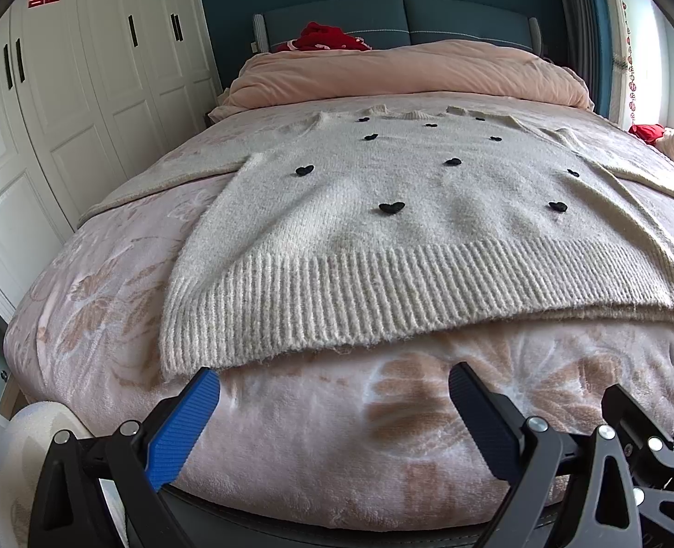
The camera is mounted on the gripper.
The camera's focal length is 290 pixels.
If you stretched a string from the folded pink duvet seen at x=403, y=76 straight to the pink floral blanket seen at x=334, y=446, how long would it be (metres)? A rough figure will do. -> 1.09 m.
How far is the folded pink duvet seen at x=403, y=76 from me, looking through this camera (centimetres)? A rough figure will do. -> 82 cm.
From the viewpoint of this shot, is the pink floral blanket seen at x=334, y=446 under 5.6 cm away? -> Nope.
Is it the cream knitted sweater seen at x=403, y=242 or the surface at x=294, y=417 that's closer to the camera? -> The surface at x=294, y=417.
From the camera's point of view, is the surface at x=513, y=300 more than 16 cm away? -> Nope.
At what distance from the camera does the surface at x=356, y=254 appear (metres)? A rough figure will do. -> 0.17 m.
